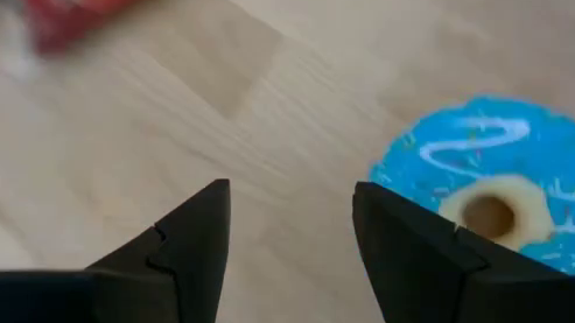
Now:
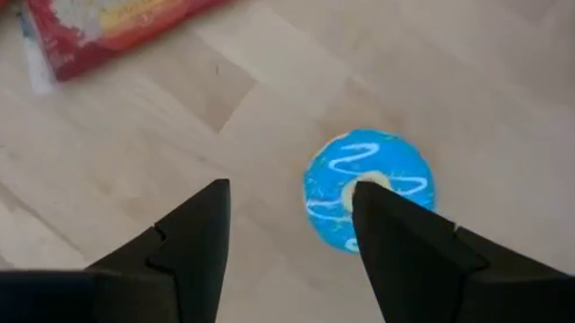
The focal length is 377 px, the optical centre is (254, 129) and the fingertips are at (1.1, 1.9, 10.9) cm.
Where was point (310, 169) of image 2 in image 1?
[385, 159]
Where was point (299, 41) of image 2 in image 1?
out of view
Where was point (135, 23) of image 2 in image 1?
out of view
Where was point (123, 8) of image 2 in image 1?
out of view
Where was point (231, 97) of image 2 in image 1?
[250, 68]
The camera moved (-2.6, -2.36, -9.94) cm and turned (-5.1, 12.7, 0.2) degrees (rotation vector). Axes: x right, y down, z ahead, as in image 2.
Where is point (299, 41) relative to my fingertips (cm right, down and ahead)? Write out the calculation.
In image 1: out of view, so can't triangulate
Estimated depth: about 27.2 cm
Right of the camera = (x - centre x) * depth / focal length = (299 - 254) * 27.2 / 377 = 3.2 cm
Down from the camera = (y - centre y) * depth / focal length = (41 - 129) * 27.2 / 377 = -6.3 cm
From the fingertips = (right, down, depth) - fingertips = (3.2, -6.3, 27.2) - (1.1, 1.9, 10.9) = (2.1, -8.2, 16.3) cm
Would closing now pinch that exact spot? no
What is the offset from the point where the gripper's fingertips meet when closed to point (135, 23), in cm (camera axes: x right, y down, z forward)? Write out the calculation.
In image 1: out of view, so can't triangulate
Estimated depth: about 26.9 cm
Right of the camera = (x - centre x) * depth / focal length = (135 - 254) * 26.9 / 377 = -8.5 cm
Down from the camera = (y - centre y) * depth / focal length = (23 - 129) * 26.9 / 377 = -7.6 cm
From the fingertips = (right, down, depth) - fingertips = (-8.5, -7.6, 26.9) - (1.1, 1.9, 10.9) = (-9.6, -9.5, 16.0) cm
Would closing now pinch that exact spot? no
